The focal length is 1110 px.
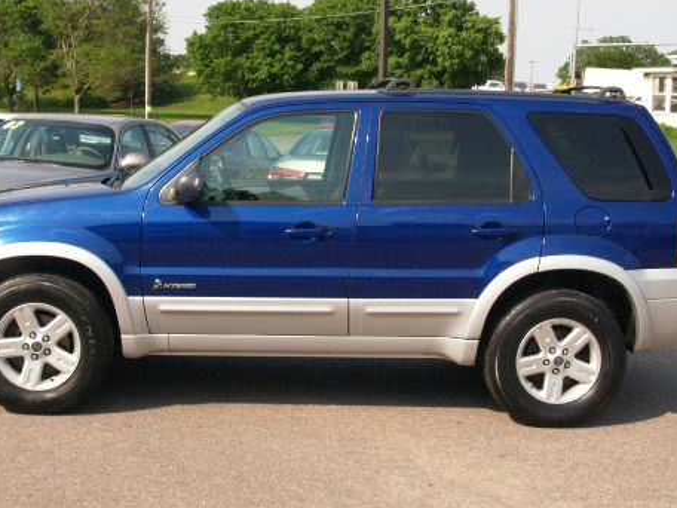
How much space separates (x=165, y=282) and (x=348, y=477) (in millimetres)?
1589

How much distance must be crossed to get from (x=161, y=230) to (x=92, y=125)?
6501mm

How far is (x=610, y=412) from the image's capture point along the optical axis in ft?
22.2

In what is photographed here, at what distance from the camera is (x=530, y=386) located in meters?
6.31

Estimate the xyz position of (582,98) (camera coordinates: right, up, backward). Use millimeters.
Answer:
(1458, 927, -6642)

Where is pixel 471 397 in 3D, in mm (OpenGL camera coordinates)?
(833, -899, -7009)

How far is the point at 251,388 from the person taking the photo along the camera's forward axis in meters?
7.01

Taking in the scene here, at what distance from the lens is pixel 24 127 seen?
12.5m

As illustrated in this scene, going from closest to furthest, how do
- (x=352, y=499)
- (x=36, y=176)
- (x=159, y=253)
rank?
1. (x=352, y=499)
2. (x=159, y=253)
3. (x=36, y=176)

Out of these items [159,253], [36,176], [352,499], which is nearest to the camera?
[352,499]

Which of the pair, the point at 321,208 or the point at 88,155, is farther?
the point at 88,155

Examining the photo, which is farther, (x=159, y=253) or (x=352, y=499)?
(x=159, y=253)

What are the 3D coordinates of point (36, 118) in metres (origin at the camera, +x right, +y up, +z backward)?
(-3.46, 1.56, -12.55)

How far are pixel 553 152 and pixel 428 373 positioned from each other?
76.8 inches

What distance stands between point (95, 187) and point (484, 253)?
2.32 metres

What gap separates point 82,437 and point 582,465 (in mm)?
2595

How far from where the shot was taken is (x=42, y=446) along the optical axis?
5.65m

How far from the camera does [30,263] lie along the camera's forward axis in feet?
20.6

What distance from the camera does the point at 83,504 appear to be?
4832 millimetres

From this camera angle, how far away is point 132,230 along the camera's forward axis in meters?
6.12

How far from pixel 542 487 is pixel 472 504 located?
0.45m

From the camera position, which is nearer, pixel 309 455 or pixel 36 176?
pixel 309 455

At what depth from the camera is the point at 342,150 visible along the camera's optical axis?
6.32 meters
